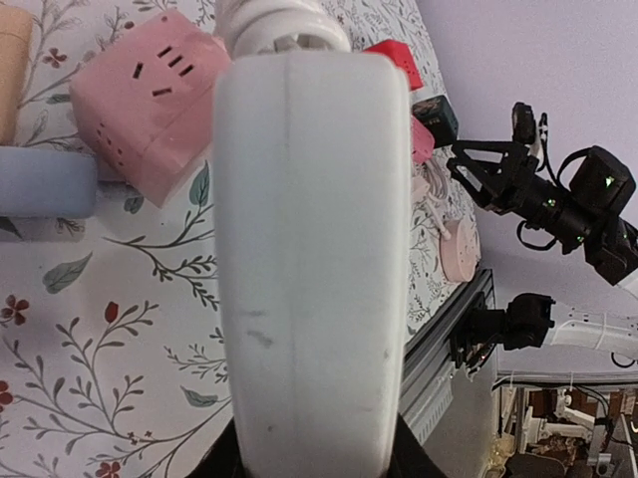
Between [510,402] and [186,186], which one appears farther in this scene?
[510,402]

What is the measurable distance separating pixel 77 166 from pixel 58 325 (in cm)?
8.1

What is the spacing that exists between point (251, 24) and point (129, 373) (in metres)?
0.181

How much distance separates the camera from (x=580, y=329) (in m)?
0.405

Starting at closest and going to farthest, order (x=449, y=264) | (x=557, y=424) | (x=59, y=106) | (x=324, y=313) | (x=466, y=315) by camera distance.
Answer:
(x=324, y=313) < (x=59, y=106) < (x=449, y=264) < (x=466, y=315) < (x=557, y=424)

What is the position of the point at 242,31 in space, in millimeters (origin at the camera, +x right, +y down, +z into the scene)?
(-16, -45, 65)

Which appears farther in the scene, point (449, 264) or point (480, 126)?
point (480, 126)

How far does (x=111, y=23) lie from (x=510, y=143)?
38.3cm

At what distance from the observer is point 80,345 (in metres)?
0.142

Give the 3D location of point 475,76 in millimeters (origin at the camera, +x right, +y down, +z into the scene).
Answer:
(352, -350, 641)

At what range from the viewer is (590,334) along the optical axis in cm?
39.5

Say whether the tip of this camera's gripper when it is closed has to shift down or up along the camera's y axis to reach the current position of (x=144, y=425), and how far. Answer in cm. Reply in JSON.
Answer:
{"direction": "down", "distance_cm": 5.9}

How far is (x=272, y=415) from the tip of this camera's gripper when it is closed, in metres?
0.046

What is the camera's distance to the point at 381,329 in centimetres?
4.9

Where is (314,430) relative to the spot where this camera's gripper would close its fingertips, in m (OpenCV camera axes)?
(-0.001, -0.018, -0.040)

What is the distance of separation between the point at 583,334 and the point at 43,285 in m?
0.632

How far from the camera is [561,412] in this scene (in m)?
0.946

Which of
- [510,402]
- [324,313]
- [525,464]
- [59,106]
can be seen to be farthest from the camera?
[525,464]

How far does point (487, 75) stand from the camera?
62.3cm

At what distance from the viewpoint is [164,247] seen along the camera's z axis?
0.188 metres

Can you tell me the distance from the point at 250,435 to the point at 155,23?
15.4 cm

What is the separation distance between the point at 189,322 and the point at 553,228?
0.397m

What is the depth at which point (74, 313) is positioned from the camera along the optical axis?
143 millimetres

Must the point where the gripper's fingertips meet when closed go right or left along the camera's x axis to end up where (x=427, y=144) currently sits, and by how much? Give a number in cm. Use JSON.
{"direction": "right", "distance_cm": 14.7}

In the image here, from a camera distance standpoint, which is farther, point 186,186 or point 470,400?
point 470,400

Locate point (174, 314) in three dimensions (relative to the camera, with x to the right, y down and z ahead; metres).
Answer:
(-0.084, 0.048, 0.187)

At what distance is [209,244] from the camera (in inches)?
8.34
